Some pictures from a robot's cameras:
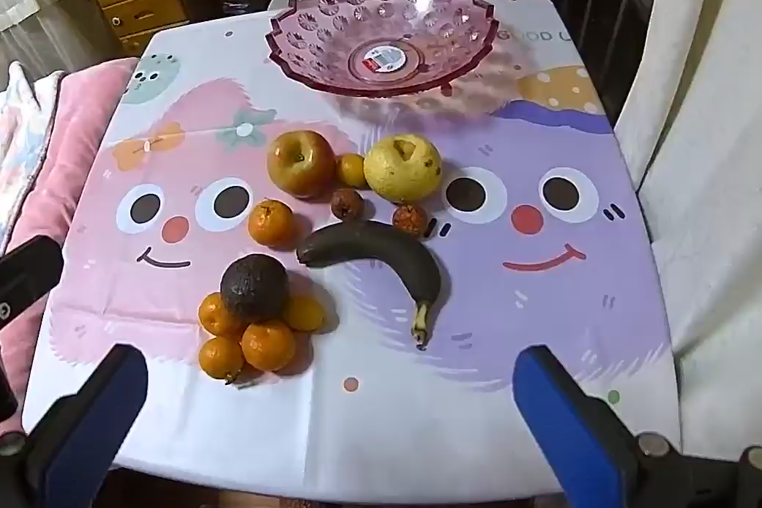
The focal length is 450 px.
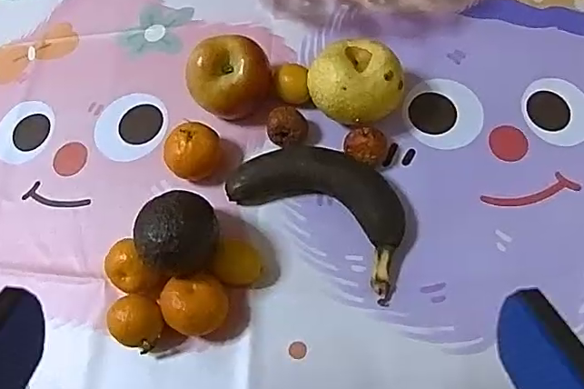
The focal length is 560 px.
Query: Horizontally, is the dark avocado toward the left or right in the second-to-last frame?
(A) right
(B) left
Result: B
